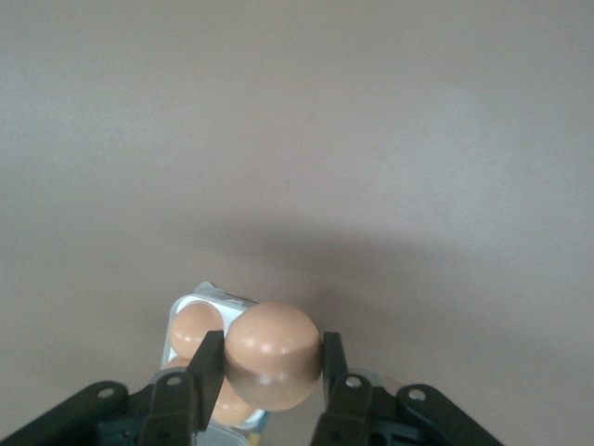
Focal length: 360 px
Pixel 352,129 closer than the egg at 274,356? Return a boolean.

False

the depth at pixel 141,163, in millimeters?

356 mm.

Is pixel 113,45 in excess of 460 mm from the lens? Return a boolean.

False

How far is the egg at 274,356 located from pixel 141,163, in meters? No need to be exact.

0.29 m.

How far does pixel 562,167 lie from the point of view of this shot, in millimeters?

263 mm.

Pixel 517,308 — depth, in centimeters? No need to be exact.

27 cm.

